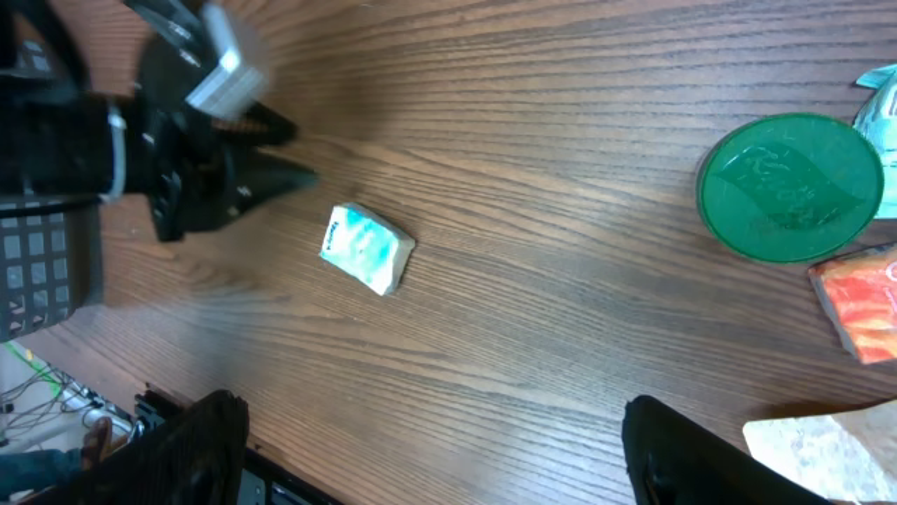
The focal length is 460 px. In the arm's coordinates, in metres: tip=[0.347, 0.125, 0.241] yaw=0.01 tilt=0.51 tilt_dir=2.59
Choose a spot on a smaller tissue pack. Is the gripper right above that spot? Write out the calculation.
Smaller tissue pack: pixel (366, 246)
Spot straight below the gripper: (600, 248)
Offset right in the picture ≈ -0.182 m
Offset up in the picture ≈ -0.008 m
Picture right, in the arm's axes = (cos(yaw), sin(yaw)) = (cos(0.01), sin(0.01)) = (1.000, 0.010)
Picture up, in the arm's axes = (-sin(yaw), cos(yaw)) = (-0.010, 1.000)
Move = offset right × picture right + offset up × picture up = -0.182 × (1.000, 0.010) + (-0.008) × (-0.010, 1.000) = (-0.182, -0.010) m
Goal = tip + move = (0.347, 0.125) + (-0.182, -0.010) = (0.165, 0.115) m
Length of the move = √((-0.182)² + (-0.010)²) = 0.182 m
Lined up (within 0.02 m)? 0.182 ≥ 0.02, so no
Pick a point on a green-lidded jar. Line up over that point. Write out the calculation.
Green-lidded jar: pixel (792, 176)
Spot straight below the gripper: (600, 248)
Offset right in the picture ≈ 0.088 m
Offset up in the picture ≈ 0.050 m
Picture right, in the arm's axes = (cos(yaw), sin(yaw)) = (cos(0.01), sin(0.01)) = (1.000, 0.010)
Picture up, in the arm's axes = (-sin(yaw), cos(yaw)) = (-0.010, 1.000)
Move = offset right × picture right + offset up × picture up = 0.088 × (1.000, 0.010) + 0.050 × (-0.010, 1.000) = (0.087, 0.051) m
Goal = tip + move = (0.347, 0.125) + (0.087, 0.051) = (0.434, 0.176) m
Length of the move = √(0.087² + 0.051²) = 0.101 m
Lined up before moving (within 0.02 m)? 0.101 ≥ 0.02, so no
